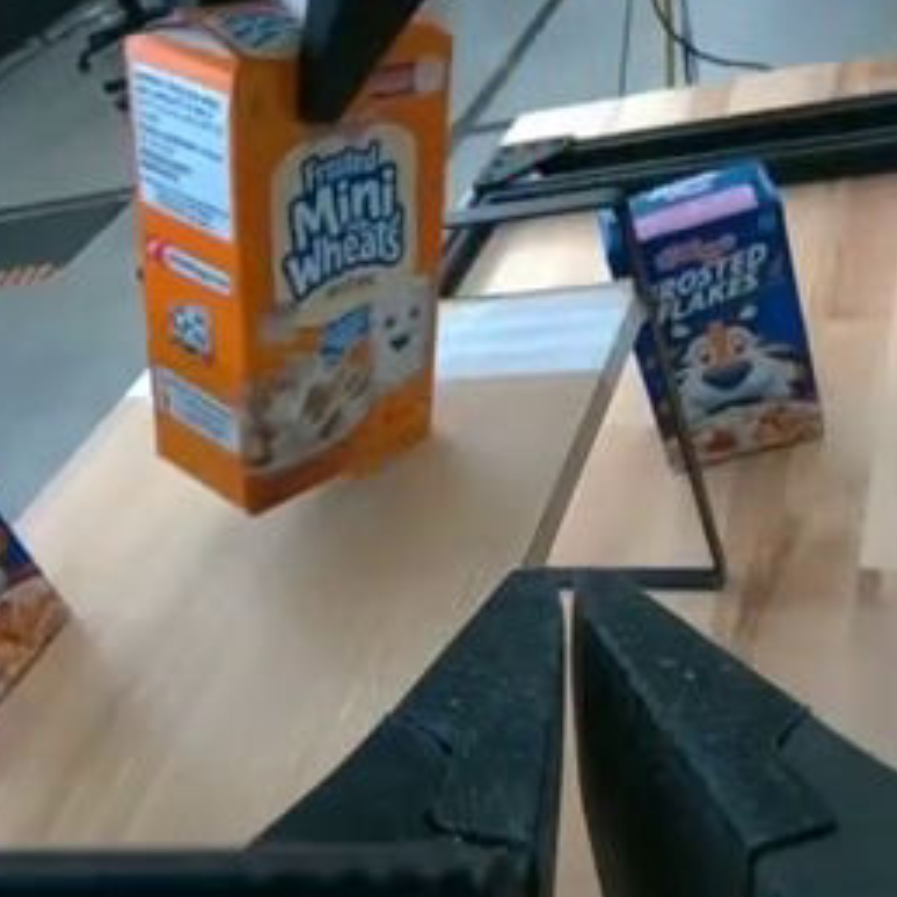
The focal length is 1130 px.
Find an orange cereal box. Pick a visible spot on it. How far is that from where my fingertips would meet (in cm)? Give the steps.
Where the fingertips would meet: at (566, 618), depth ≈ 11.0 cm
Orange cereal box: at (286, 255), depth ≈ 27.9 cm
Forward = object depth − fingertip depth = 27.9 − 11.0 = 16.9 cm
Right of the fingertips ≈ -5.3 cm
Down from the fingertips ≈ -6.0 cm
Total distance = √(forward² + right² + down²) = √(16.9² + (-5.3)² + (-6.0)²) = 18.7 cm
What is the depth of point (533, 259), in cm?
72.2
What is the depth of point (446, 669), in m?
0.082
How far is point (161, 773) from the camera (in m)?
0.270
